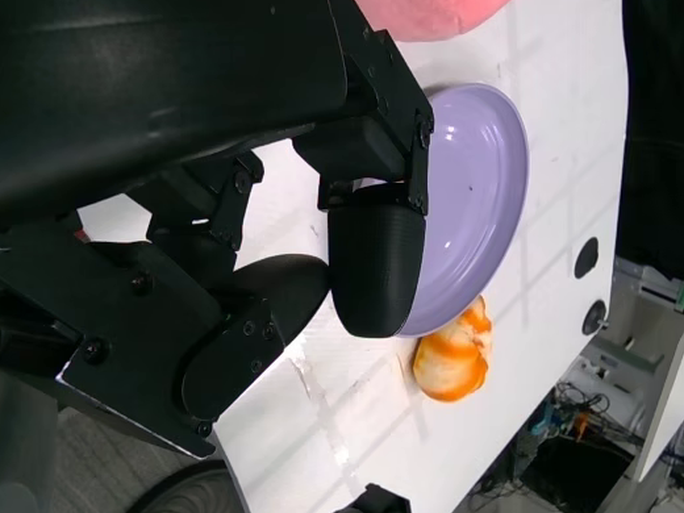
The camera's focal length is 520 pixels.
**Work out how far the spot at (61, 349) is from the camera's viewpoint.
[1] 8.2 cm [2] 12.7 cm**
1

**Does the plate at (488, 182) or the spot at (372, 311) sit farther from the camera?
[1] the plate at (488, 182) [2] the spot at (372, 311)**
1

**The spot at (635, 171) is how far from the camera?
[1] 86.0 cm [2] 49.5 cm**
1

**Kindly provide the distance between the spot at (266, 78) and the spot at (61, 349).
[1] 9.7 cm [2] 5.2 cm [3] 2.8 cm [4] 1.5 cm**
2

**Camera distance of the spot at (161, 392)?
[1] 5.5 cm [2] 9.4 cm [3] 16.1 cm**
2

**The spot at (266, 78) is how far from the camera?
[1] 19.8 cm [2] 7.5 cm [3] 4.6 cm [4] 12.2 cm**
2

